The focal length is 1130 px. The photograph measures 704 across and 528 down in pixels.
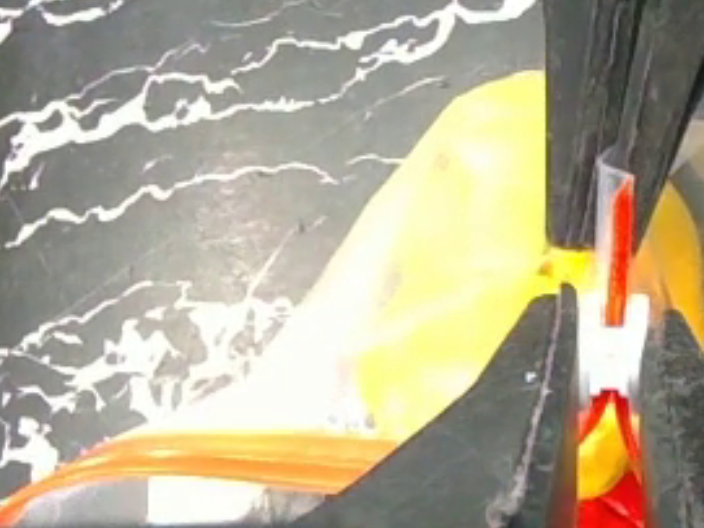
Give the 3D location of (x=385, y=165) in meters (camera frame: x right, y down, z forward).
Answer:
(0.014, -0.038, 0.442)

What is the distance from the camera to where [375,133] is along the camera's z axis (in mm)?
447

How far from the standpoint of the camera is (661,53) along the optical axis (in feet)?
0.475

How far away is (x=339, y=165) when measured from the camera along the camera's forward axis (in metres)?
0.449

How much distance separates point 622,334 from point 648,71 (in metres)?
0.036

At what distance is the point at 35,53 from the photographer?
1.675ft

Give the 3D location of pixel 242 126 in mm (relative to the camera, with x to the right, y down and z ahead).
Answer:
(-41, -55, 468)

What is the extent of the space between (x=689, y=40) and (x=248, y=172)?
12.99 inches

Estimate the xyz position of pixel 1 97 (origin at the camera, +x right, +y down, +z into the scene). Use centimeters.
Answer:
(-14.1, -7.0, 51.1)

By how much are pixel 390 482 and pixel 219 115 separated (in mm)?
391

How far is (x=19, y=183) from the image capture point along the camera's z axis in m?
0.498

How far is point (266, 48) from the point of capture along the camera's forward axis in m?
0.472

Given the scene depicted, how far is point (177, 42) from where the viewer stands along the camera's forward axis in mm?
487

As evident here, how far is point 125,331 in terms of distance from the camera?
0.465 meters

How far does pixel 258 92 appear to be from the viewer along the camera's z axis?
0.468 meters
